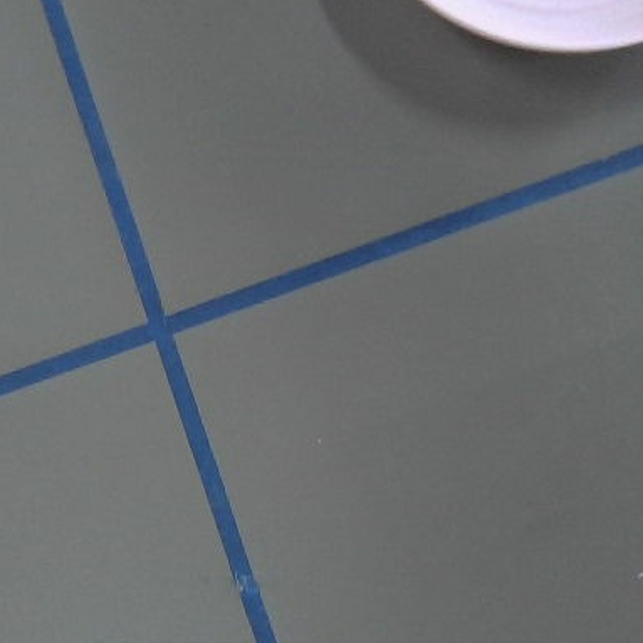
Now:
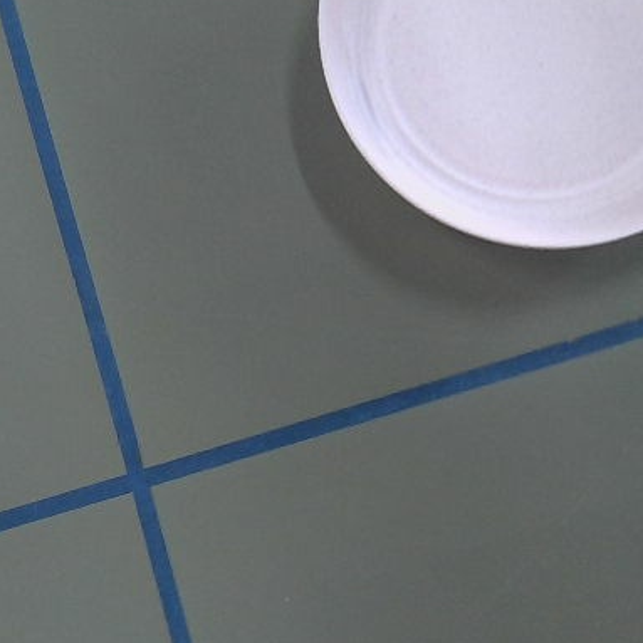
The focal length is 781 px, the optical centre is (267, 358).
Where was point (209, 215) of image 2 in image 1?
[220, 47]
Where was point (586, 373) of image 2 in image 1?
[622, 193]
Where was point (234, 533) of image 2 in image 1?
[262, 377]
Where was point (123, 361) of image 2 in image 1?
[138, 207]
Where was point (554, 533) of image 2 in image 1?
[593, 359]
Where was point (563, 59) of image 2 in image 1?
out of view
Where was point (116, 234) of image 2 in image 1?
[123, 72]
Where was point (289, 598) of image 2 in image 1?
[322, 440]
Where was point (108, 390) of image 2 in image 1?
[124, 237]
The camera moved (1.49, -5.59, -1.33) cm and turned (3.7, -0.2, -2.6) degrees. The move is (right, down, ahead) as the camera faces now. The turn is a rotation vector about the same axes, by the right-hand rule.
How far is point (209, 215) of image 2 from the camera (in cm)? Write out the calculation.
Same point in image 1: (220, 47)
Lens distortion: small
With the camera's turn undone = (220, 47) rotated by (-3.7, 0.2, 2.6) degrees = (236, 102)
Shift in y = 102 - 215 = -113 px
Pixels from centre = 102 - 358 = -256 px
Depth = (focal length * move down - pixels from centre * move ahead) / shift = (781 * (-5.59) - (-256) * (-1.33)) / (-113) = (-4365.79 - 340.48) / (-113) = -4706.27 / (-113) = 41.6 cm
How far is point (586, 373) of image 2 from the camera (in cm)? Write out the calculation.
Same point in image 1: (622, 193)
Lens distortion: small
With the camera's turn undone = (622, 193) rotated by (-3.7, 0.2, 2.6) degrees = (627, 261)
Shift in y = 261 - 373 = -112 px
Pixels from centre = 261 - 358 = -97 px
Depth = (focal length * move down - pixels from centre * move ahead) / shift = (781 * (-5.59) - (-97) * (-1.33)) / (-112) = (-4365.79 - 129.01) / (-112) = -4494.8 / (-112) = 40.1 cm
